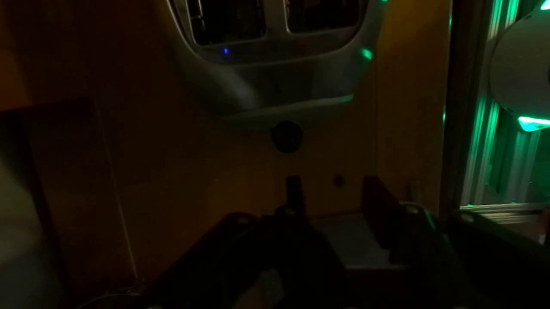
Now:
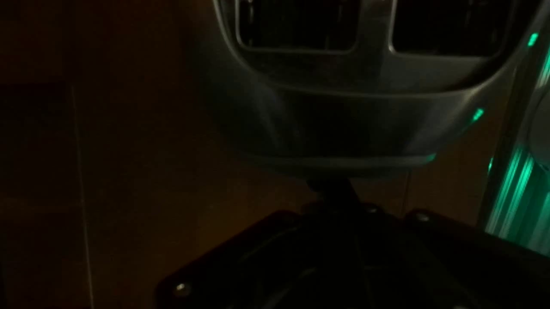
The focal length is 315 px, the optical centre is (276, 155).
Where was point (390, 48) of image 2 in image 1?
[288, 31]
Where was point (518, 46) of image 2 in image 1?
[365, 15]
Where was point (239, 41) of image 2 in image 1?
[195, 43]
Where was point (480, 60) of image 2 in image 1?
[349, 28]
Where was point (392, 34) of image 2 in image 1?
[287, 22]
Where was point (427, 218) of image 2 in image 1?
on the gripper
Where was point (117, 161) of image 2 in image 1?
[138, 155]
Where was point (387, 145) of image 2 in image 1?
[302, 93]
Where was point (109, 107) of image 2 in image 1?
[126, 113]
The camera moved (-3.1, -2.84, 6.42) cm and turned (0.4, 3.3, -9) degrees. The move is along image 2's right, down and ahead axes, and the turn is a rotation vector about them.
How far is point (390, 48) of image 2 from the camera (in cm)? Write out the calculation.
In image 1: (288, 31)
Lens distortion: small
Without the rotation = (288, 31) rotated by (-0.4, -3.3, 9) degrees = (289, 36)
Parallax in x = 289 - 390 = -101 px
Pixels from centre = 289 - 276 = 13 px
Depth = (focal length * move right - pixels from centre * move ahead) / parallax = (315 * (-3.1) - 13 * 6.42) / (-101) = (-976.5 - 83.46) / (-101) = -1059.96 / (-101) = 10.5 cm
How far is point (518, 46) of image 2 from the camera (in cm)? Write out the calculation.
In image 1: (365, 15)
Lens distortion: small
Without the rotation = (365, 15) rotated by (-0.4, -3.3, 9) degrees = (366, 34)
Parallax in x = 366 - 518 = -152 px
Pixels from centre = 366 - 276 = 90 px
Depth = (focal length * move right - pixels from centre * move ahead) / parallax = (315 * (-3.1) - 90 * 6.42) / (-152) = (-976.5 - 577.8) / (-152) = -1554.3 / (-152) = 10.2 cm
